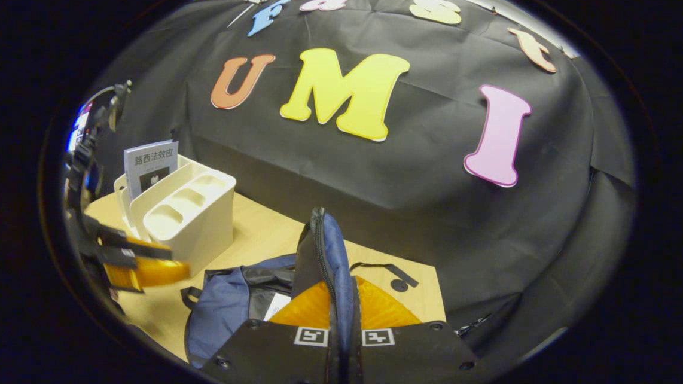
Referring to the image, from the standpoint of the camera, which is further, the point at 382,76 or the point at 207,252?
the point at 382,76

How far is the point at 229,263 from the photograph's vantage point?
38.7cm

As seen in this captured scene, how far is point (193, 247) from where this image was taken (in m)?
0.284

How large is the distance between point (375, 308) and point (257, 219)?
59.5 cm

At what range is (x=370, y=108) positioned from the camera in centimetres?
49.6

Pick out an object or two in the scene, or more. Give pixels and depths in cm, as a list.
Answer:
- open schoolbag (227, 301): 25.2 cm

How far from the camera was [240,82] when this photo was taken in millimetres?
568

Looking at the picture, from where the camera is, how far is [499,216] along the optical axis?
0.414 meters

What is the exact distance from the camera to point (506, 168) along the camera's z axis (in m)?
0.363

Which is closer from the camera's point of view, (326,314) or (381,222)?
(326,314)

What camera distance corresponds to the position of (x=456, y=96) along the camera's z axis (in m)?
0.398

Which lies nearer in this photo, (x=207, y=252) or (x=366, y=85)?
(x=207, y=252)

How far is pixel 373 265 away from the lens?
0.536m

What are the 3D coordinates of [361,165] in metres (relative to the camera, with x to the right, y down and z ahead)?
(0.055, -0.083, 0.538)

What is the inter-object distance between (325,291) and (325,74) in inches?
24.74

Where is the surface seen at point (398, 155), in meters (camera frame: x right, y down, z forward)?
(0.148, -0.111, 0.496)

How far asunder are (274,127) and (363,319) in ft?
2.148

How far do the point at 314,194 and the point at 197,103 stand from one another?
0.735 metres
